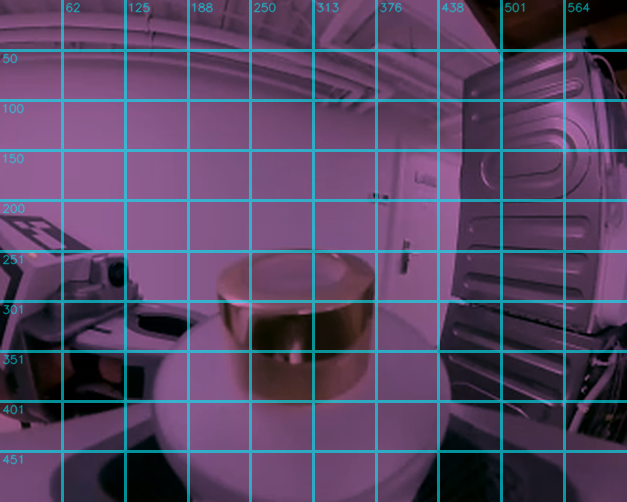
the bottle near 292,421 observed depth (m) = 0.05
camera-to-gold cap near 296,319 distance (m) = 0.05
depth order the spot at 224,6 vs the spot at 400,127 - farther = spot at 400,127
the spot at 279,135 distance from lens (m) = 2.15
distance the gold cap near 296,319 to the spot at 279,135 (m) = 2.31
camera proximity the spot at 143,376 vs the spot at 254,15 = spot at 143,376
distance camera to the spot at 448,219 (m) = 2.90
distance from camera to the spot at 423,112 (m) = 2.62
